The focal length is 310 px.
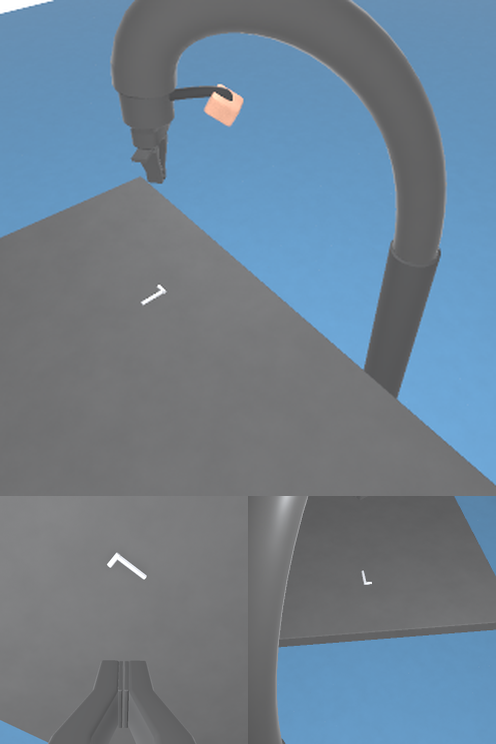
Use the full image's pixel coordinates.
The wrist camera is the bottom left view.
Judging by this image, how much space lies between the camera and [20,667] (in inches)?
17.54

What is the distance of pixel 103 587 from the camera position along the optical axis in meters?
0.39

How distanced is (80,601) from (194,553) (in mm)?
153

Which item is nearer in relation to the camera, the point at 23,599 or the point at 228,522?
the point at 228,522

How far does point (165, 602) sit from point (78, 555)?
0.410ft

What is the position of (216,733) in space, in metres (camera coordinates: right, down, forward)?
(0.162, 0.199, 0.534)

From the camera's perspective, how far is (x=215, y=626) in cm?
42.0

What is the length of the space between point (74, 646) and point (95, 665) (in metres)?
0.04

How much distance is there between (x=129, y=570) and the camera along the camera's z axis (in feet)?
1.23

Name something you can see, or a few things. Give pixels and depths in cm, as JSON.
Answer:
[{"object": "hex key", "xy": [126, 564], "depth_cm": 36.5}]

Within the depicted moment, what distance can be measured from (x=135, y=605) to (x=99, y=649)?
85 millimetres

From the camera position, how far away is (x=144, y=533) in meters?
0.35

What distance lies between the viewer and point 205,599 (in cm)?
39.8

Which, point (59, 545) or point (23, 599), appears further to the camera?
point (23, 599)

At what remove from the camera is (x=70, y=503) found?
1.093ft

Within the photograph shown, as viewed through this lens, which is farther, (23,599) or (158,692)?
(158,692)

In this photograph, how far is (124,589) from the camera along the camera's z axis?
15.25 inches

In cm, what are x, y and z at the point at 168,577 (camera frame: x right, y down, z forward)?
(5.5, -5.3, 38.1)
